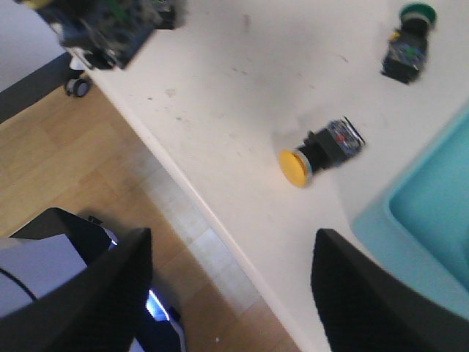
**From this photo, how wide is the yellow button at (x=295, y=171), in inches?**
Approximately 1.5 in

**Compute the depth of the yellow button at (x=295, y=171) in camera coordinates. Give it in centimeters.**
Approximately 34.4 cm

